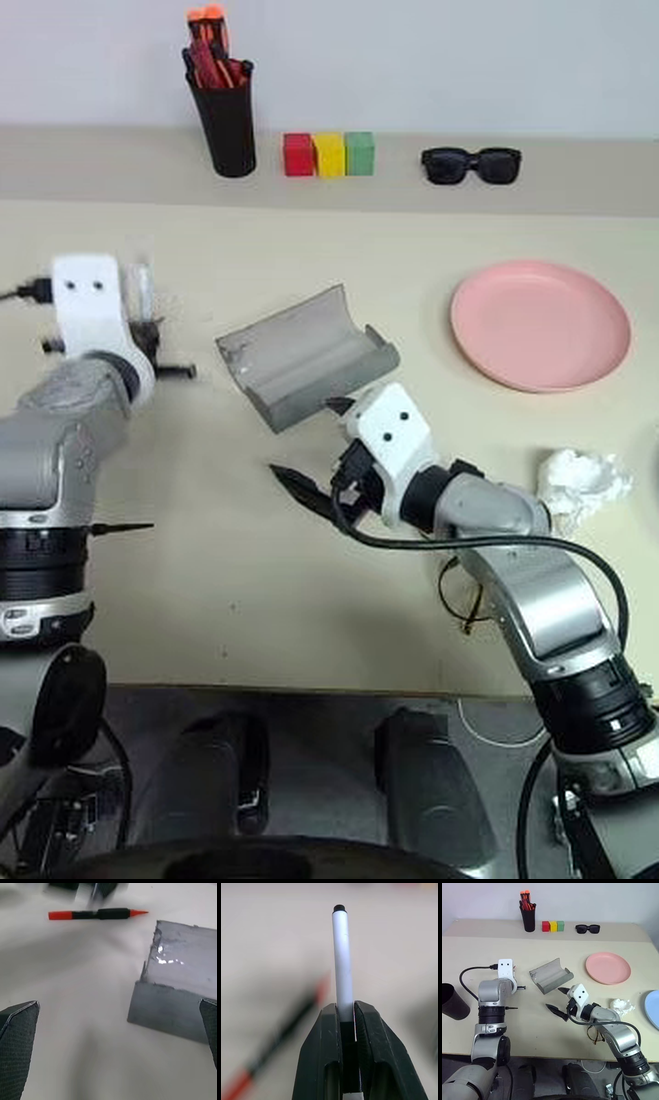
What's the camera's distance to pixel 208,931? Its depth is about 20.6 cm.
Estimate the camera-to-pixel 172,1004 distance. About 16.0 cm from the camera.
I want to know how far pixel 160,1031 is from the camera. Around 17.5 cm.
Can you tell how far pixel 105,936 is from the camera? The camera is 27.4 cm from pixel 105,936.
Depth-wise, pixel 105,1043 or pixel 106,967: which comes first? That would be pixel 105,1043.
